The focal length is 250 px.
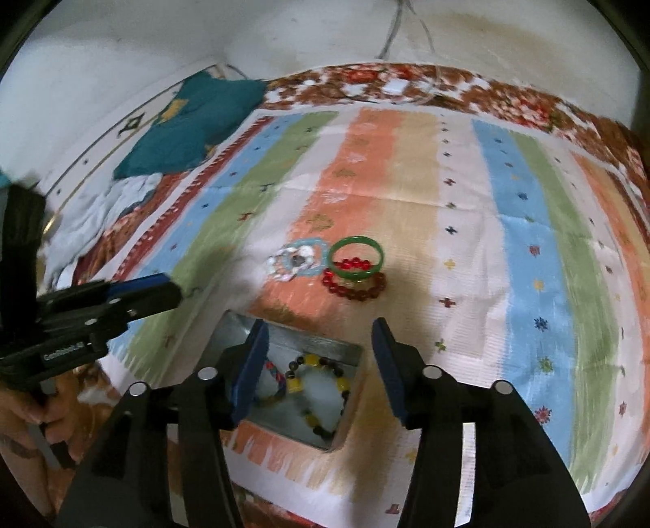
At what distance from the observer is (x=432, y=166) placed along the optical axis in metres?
0.420

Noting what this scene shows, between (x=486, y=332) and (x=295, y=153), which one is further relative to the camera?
(x=295, y=153)

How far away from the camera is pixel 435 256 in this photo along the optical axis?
30.4cm

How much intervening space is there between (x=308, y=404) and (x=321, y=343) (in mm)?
75

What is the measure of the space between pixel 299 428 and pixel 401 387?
190 mm

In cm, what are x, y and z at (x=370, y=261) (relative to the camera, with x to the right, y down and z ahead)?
(6.0, -0.6, 31.9)

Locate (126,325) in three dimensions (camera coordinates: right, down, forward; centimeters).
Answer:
(-11.8, 3.5, 11.1)

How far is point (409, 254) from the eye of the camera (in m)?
0.314

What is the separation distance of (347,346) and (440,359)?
107 mm

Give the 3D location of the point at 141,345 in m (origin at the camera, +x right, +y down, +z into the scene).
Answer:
(-0.277, 0.120, 0.292)

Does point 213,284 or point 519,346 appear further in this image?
point 213,284

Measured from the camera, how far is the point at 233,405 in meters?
0.066

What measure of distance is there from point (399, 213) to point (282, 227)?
7.17 inches

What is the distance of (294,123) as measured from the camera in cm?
64.7

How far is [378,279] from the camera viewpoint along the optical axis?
300 mm

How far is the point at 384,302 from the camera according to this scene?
0.925 ft

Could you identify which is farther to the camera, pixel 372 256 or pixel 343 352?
pixel 372 256

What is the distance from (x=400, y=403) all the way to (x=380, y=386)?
0.174 m

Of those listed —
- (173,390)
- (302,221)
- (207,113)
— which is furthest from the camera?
(207,113)

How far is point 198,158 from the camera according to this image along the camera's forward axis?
1.969 ft

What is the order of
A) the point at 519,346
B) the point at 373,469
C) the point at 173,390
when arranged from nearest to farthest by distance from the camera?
the point at 173,390, the point at 373,469, the point at 519,346

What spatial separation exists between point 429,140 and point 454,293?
38.7 cm

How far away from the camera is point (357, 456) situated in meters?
0.182
